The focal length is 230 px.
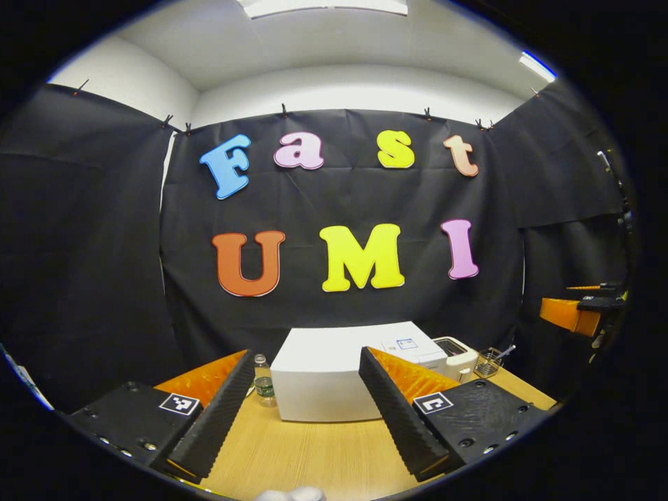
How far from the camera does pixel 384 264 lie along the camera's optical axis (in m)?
0.897

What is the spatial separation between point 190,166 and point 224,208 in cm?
33.1

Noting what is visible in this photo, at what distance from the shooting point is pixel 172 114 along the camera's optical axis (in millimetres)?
786

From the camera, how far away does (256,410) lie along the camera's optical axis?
46.3 cm

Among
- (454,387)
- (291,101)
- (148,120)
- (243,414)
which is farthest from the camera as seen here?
(291,101)

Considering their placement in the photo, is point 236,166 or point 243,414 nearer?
point 243,414

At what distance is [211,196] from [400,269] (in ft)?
2.929

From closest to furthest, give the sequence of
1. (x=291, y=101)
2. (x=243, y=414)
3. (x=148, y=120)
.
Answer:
1. (x=243, y=414)
2. (x=148, y=120)
3. (x=291, y=101)

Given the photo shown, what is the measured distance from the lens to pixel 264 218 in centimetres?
86.6

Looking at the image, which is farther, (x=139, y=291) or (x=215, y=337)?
(x=215, y=337)

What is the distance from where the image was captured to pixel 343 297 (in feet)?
2.858

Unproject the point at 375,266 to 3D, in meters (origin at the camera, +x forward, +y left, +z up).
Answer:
(0.894, -0.170, -0.075)

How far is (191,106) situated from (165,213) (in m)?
0.870

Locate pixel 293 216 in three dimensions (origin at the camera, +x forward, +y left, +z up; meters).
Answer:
(0.879, 0.163, 0.159)

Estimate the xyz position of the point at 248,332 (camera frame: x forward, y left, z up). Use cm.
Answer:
(80.4, 34.2, -38.1)

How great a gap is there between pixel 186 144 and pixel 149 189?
349 millimetres

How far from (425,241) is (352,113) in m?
0.788

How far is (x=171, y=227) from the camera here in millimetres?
785

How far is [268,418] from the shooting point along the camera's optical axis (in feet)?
1.407

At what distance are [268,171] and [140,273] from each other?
739mm

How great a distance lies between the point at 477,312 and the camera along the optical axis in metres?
0.861

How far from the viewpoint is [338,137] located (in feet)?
3.005
